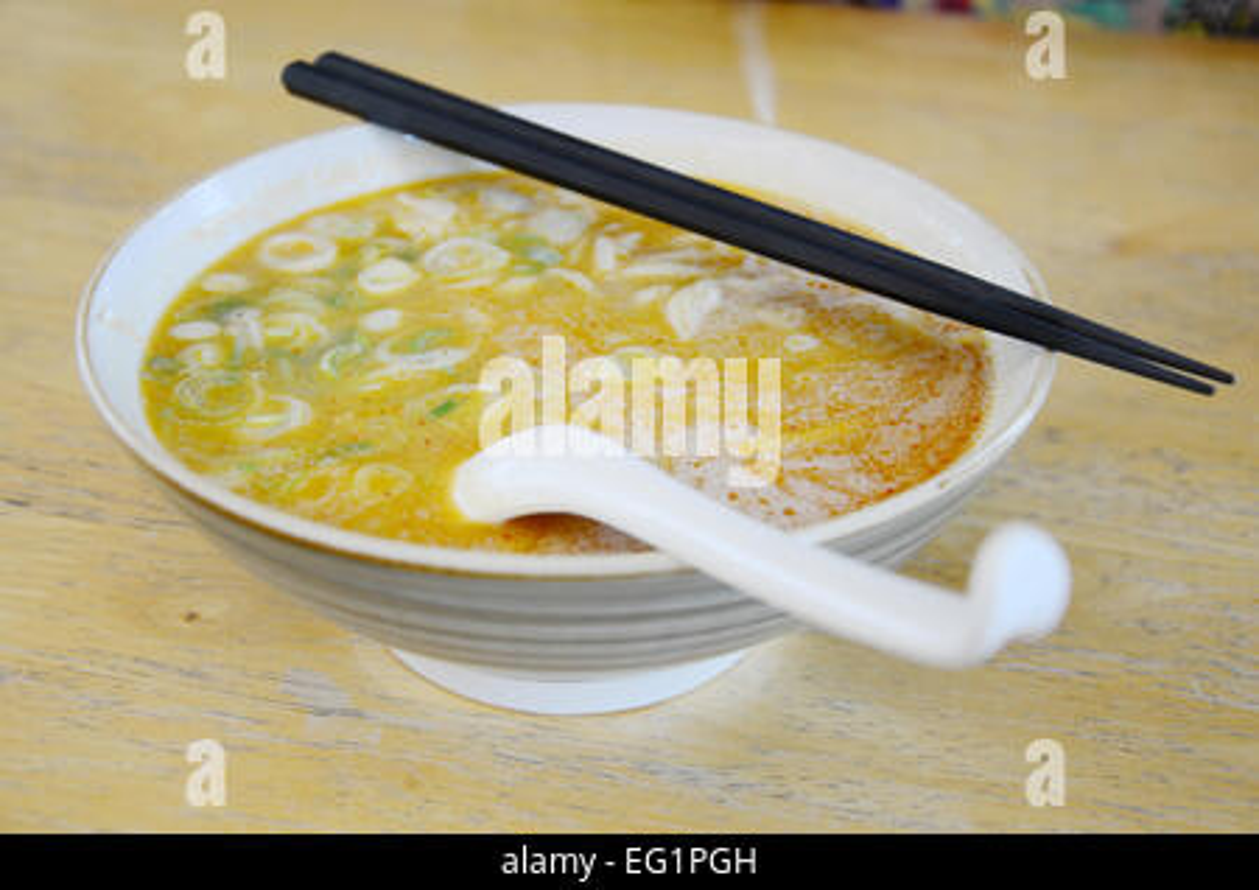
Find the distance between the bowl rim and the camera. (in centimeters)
about 37 centimetres
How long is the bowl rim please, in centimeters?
about 18 centimetres
